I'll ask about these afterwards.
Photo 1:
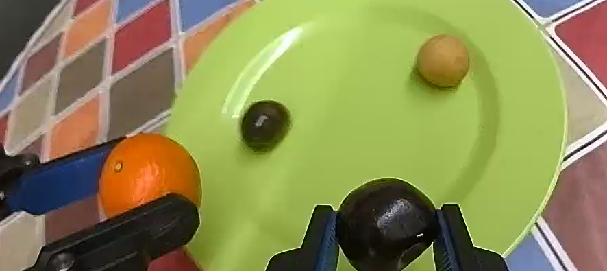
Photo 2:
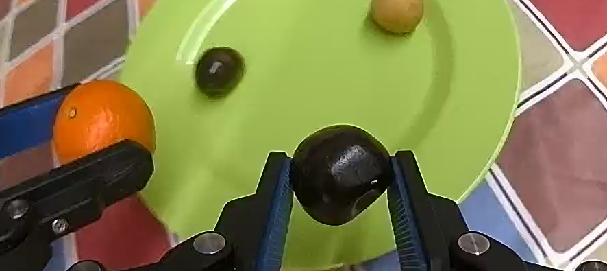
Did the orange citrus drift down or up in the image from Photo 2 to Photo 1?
Down.

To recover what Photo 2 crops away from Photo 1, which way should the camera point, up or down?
Up.

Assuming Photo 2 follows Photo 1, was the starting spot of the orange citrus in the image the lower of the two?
Yes.

